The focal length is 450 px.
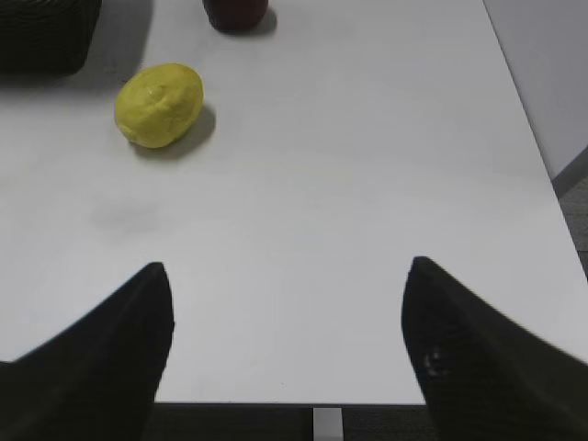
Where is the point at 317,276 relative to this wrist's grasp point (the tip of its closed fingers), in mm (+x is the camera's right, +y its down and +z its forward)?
(18, 33, 242)

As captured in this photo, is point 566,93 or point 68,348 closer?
point 68,348

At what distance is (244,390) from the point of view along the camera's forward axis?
0.311 m

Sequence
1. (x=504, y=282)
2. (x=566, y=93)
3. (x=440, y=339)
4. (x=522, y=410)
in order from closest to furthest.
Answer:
(x=522, y=410) → (x=440, y=339) → (x=504, y=282) → (x=566, y=93)

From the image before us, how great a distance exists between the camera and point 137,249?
377 millimetres

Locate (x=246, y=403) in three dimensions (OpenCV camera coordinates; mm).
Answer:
(-33, 135, 307)

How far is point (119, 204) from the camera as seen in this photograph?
1.322 feet

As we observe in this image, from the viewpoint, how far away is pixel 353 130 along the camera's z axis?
0.462 metres

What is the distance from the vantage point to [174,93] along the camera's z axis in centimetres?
41.1

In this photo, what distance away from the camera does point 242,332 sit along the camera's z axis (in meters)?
0.335

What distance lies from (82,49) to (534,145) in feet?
1.590

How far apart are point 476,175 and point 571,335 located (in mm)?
159

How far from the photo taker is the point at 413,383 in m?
0.323

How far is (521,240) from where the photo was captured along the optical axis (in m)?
0.385

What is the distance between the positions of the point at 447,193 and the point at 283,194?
151 mm

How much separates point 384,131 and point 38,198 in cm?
33.2

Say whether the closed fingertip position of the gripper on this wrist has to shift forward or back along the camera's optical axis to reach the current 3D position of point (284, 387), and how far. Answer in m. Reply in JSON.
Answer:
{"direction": "forward", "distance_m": 0.191}

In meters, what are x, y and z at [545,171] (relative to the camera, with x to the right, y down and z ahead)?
(0.237, -0.031, 0.432)

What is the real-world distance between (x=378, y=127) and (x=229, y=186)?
168mm

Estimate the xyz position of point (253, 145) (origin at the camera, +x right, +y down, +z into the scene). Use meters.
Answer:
(-0.043, -0.058, 0.448)

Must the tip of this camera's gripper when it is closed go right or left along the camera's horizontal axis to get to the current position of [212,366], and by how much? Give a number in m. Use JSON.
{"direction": "left", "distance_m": 0.058}

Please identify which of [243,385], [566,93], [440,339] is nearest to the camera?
[440,339]

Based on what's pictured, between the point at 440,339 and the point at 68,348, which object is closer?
the point at 68,348

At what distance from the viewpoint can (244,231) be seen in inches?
15.29

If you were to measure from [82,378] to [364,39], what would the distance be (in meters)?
0.545

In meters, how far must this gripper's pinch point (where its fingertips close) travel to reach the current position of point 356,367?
0.223

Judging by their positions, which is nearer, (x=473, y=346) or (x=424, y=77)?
(x=473, y=346)
